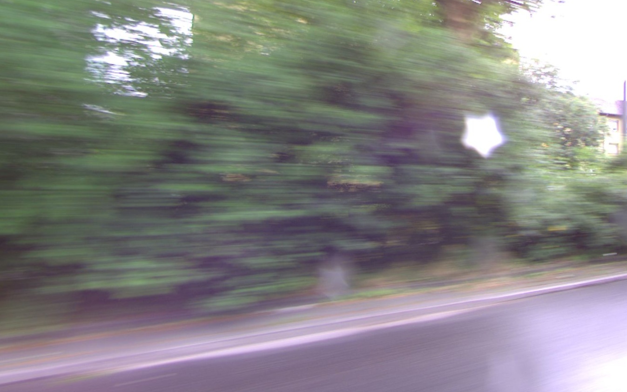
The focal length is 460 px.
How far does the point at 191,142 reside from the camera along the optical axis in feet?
15.0

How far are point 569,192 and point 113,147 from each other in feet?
22.7

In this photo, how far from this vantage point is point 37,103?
4.29 m

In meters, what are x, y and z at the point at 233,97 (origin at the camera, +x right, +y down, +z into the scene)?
(-0.73, -0.87, 4.22)

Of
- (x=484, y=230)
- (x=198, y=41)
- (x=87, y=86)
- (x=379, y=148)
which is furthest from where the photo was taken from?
(x=484, y=230)

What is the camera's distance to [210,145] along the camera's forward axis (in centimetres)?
446

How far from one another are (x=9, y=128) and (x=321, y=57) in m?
2.55

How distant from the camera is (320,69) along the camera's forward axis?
14.0 ft

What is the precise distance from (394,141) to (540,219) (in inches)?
140

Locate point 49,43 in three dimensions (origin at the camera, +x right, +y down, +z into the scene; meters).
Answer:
(-2.30, -1.28, 4.13)

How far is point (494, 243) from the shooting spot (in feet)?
23.6

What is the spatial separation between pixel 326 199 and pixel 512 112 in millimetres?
4095

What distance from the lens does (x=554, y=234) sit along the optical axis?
7.38 meters

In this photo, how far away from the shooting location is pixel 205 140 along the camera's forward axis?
4.18 meters

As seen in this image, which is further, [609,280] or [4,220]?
[609,280]

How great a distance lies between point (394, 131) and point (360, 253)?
1734 millimetres

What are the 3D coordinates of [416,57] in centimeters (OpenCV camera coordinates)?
(122, -156, 527)

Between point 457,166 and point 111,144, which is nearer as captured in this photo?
point 111,144

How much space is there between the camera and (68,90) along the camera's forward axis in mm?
3656

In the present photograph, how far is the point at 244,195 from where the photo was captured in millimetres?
4321

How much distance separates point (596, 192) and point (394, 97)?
4.49m

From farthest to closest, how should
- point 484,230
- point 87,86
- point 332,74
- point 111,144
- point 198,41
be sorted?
point 484,230 > point 332,74 > point 198,41 > point 111,144 > point 87,86

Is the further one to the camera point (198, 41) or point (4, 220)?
point (198, 41)
